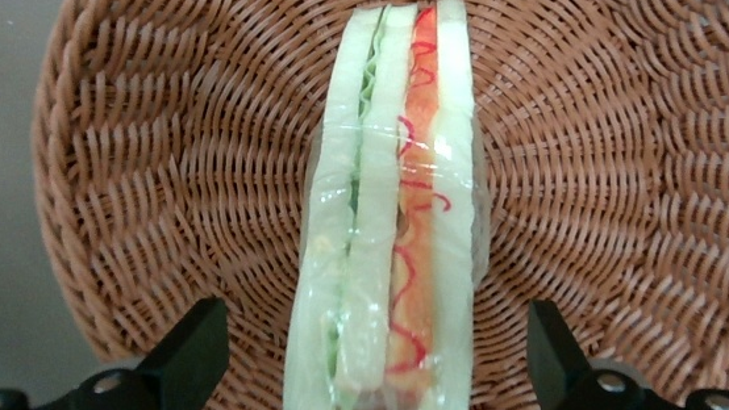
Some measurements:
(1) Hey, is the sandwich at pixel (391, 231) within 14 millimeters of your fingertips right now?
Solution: No.
